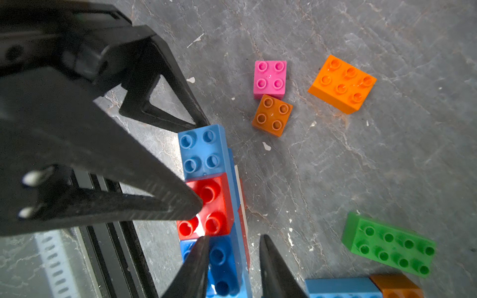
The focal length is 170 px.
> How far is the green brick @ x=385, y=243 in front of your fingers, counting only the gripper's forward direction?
3.9 cm.
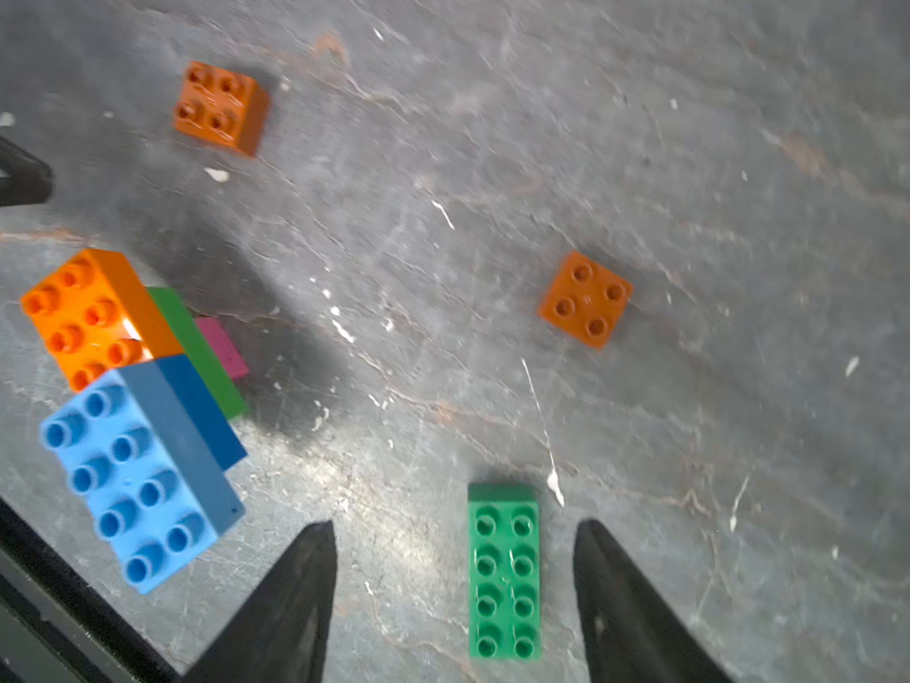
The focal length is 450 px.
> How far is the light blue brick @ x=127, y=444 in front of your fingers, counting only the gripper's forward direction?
4.8 cm.
